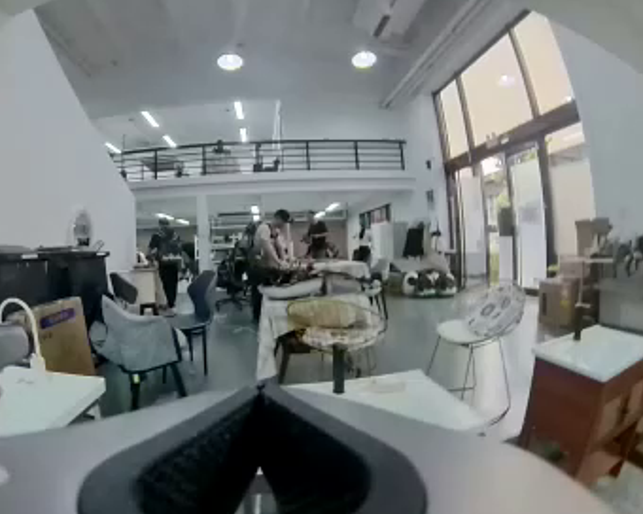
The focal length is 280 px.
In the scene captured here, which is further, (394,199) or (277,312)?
(394,199)

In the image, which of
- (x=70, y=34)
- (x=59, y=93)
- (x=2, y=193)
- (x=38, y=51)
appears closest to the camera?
(x=2, y=193)

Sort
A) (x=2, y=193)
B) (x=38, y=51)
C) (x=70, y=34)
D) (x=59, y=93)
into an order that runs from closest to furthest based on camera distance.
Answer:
(x=2, y=193), (x=38, y=51), (x=59, y=93), (x=70, y=34)

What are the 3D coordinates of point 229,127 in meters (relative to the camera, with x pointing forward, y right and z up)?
(7.242, -2.493, 3.681)

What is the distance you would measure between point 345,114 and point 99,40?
621.3cm

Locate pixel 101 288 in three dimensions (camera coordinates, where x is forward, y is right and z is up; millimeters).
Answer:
(2045, -1936, -302)

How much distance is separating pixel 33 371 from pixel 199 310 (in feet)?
4.72

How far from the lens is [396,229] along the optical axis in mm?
6995

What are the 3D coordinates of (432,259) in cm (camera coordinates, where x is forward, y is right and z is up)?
(590.3, 230.5, -6.7)

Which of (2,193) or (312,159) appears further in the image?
(312,159)

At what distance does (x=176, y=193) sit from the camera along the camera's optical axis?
5.99 meters

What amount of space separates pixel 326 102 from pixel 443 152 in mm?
3148

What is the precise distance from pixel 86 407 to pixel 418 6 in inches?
259.01

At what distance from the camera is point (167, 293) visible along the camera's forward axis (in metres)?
4.22

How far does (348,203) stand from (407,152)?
6.574 ft

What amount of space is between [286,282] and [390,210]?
628.1cm

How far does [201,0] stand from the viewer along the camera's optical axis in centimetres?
402.8

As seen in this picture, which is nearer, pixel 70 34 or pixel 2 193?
pixel 2 193

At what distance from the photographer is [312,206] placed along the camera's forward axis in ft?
23.86

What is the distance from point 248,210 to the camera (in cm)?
683.2

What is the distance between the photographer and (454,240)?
5.86 metres

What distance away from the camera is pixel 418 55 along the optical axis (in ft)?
17.39

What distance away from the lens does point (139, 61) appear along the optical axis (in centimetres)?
510.4
